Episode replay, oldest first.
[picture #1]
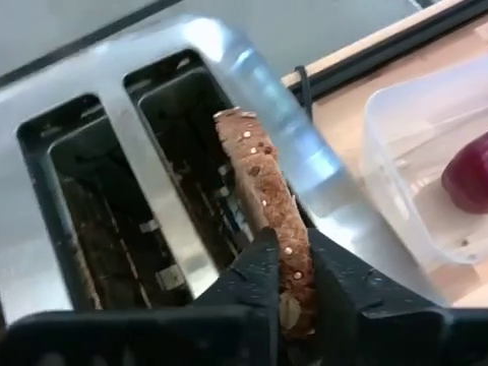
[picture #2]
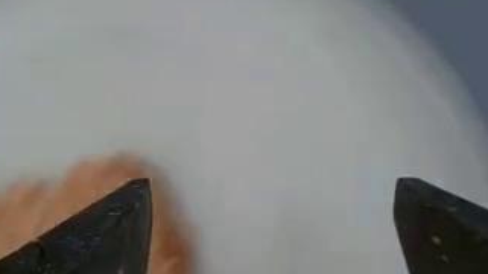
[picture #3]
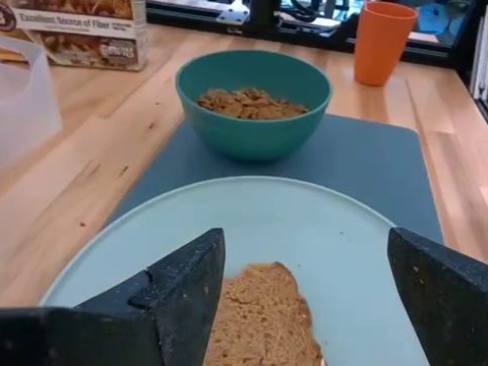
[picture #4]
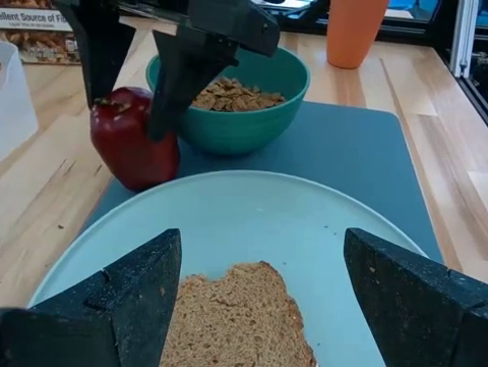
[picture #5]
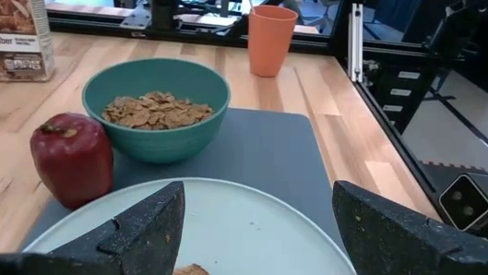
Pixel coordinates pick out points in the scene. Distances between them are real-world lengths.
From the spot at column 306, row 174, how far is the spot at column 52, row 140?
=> The real-world distance between the spot at column 306, row 174 and the spot at column 52, row 140 is approximately 0.249 meters.
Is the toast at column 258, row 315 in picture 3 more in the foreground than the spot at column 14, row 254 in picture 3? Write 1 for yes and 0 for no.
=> 1
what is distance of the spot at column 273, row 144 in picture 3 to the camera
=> The depth of the spot at column 273, row 144 in picture 3 is 0.288 meters.
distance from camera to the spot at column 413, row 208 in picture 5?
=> The depth at the spot at column 413, row 208 in picture 5 is 0.321 meters.
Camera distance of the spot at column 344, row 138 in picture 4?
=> In camera coordinates, the spot at column 344, row 138 in picture 4 has a depth of 0.360 meters.
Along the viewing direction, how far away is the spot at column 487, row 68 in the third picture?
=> The z-distance from the camera to the spot at column 487, row 68 in the third picture is 0.479 meters.
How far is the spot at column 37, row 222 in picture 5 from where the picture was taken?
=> The spot at column 37, row 222 in picture 5 has a depth from the camera of 0.249 meters.
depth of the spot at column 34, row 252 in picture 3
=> The distance between the camera and the spot at column 34, row 252 in picture 3 comes out to 0.257 meters.
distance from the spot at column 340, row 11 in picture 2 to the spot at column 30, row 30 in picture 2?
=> The Euclidean distance from the spot at column 340, row 11 in picture 2 to the spot at column 30, row 30 in picture 2 measures 0.124 meters.
